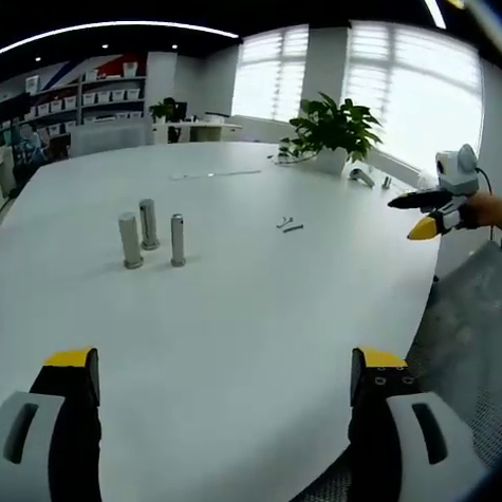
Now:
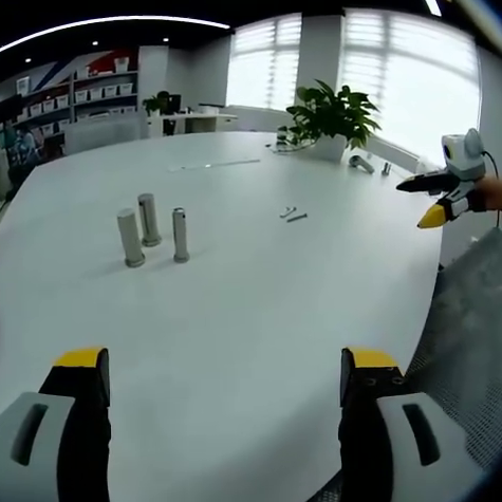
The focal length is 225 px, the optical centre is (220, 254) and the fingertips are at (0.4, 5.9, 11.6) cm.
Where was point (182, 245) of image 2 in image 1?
[179, 250]
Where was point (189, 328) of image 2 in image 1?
[183, 329]
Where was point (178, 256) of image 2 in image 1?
[174, 260]
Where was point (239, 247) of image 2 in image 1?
[236, 255]
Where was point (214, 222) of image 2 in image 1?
[212, 229]
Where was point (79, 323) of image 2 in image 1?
[76, 322]
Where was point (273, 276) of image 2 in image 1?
[268, 283]
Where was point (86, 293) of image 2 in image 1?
[84, 292]
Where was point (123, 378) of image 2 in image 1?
[117, 377]
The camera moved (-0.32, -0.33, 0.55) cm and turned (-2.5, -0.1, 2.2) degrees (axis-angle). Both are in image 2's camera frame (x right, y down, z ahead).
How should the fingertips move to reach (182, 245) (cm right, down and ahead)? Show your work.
Same point in image 1: (179, 250)
Lens distortion: small
Corrected for the turn = (179, 250) rotated by (2.5, 0.1, -2.2) degrees = (179, 242)
Shift in x = 179 - 182 = -3 px, too small to triangulate
Depth ~ 24.3 cm
Right of the camera = (x - centre x) * depth / focal length = (182 - 220) * 24.3 / 225 = -4.1 cm
Down from the camera = (y - centre y) * depth / focal length = (245 - 254) * 24.3 / 225 = -1.0 cm
From the fingertips = (right, down, depth) - fingertips = (-4.1, -1.0, 24.3) - (0.4, 5.9, 11.6) = (-4.5, -6.9, 12.7) cm
Would the fingertips close on that exact spot? no
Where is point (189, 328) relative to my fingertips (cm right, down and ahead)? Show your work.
Same point in image 1: (183, 329)
Lens distortion: small
Corrected for the turn = (183, 329) rotated by (2.5, 0.1, -2.2) degrees = (187, 320)
Shift in y = 320 - 328 = -8 px, too small to triangulate
Depth ~ 18.8 cm
Right of the camera ~ -2.7 cm
Down from the camera ~ 6.5 cm
From the fingertips = (right, down, depth) - fingertips = (-2.7, 6.5, 18.8) - (0.4, 5.9, 11.6) = (-3.1, 0.6, 7.2) cm
Would the fingertips close on that exact spot? no
